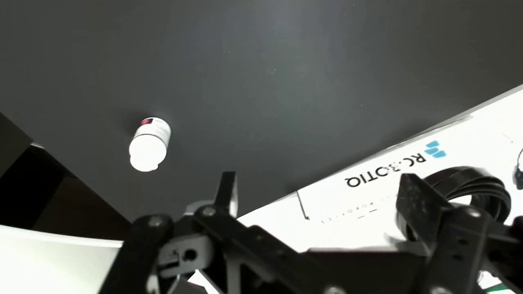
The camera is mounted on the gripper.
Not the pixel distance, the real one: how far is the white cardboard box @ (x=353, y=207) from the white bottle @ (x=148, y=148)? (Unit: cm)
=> 40.5 cm
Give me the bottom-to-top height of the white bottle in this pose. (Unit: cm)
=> 10.0 cm
